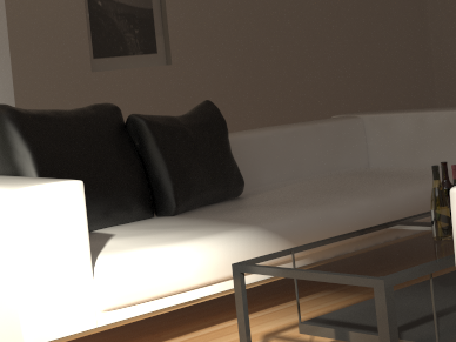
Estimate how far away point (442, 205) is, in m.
3.59
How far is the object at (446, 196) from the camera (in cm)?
380.4
